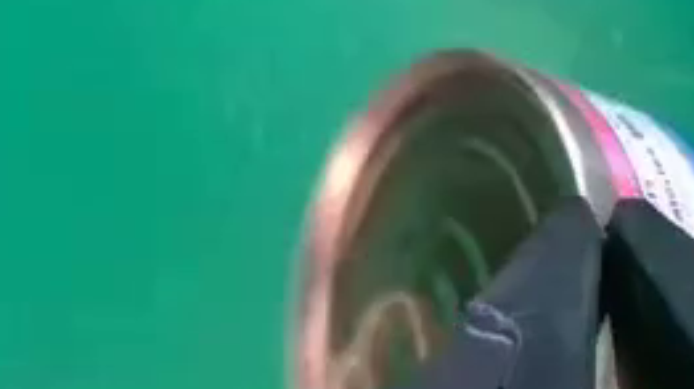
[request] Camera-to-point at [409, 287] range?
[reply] Roughly 0.157 metres.
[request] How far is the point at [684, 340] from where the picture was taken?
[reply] Roughly 0.069 metres.
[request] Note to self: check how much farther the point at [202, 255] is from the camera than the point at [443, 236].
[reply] Roughly 0.074 metres.
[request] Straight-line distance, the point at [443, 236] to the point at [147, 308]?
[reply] Roughly 0.101 metres.
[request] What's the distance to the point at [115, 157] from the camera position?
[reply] Roughly 0.240 metres.
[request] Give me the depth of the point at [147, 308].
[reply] Roughly 0.227 metres.
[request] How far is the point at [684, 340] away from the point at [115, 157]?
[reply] Roughly 0.193 metres.
